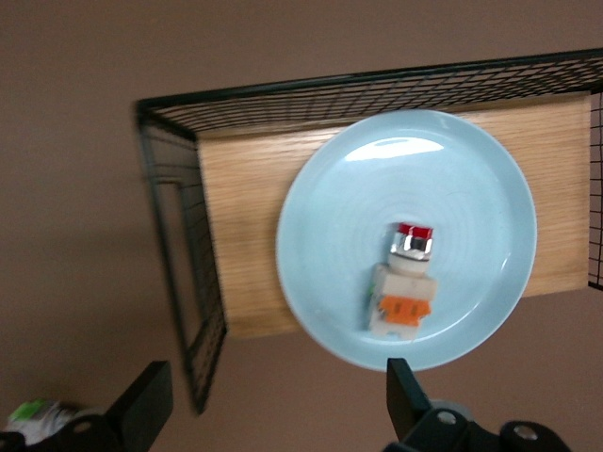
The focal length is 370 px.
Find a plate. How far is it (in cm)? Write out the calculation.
Location: (424, 167)
Endpoints: (277, 240), (535, 240)
Size in pixels = 535 - 277 = 258 px
Actual size ≈ 20.0 cm
Depth = focal length × actual size / size in pixels = 370 × 20.0 / 258 = 28.7 cm
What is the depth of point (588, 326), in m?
0.485
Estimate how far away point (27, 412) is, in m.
0.411
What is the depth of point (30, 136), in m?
0.388
